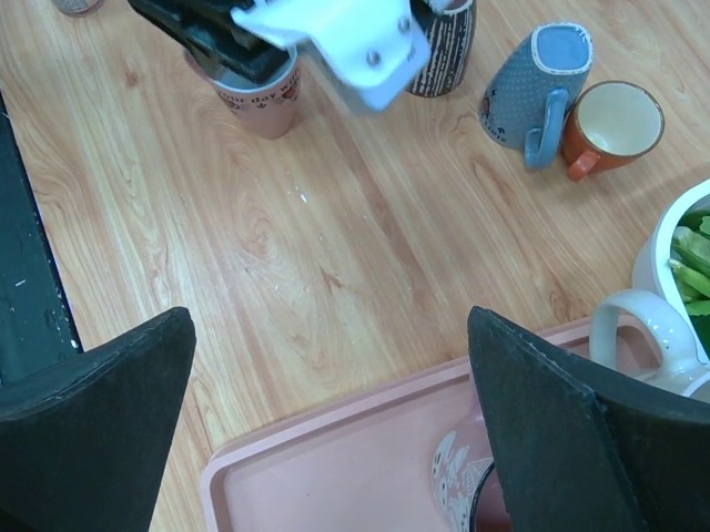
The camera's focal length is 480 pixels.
In a horizontally flipped copy of this photo, which side of the dark striped cup would the orange mug at [612, 122] be on: right or left?
Answer:
left
If the photo is revealed on screen with an upward wipe, which of the orange mug at [612, 122] or the white mug at [666, 333] shows up first?
Answer:
the white mug
If you edit the photo so the dark striped cup and the orange mug at [612, 122] trade places, would the dark striped cup then be on the left or right of the orange mug at [612, 122]?
Answer:
right
If the camera may only move in a straight line, which of the white mug at [666, 333] or the dark striped cup is the longer trip to bump?
Answer:
the dark striped cup
In a mirrored, selfie-style preview of this shot, which way from the grey-blue mug at [533, 78] is the white mug at [666, 333]: left or right?
Answer:
left
Would the orange mug at [612, 122] need a longer hook than the white mug at [666, 333] to pull it in to the camera?
Answer:
yes
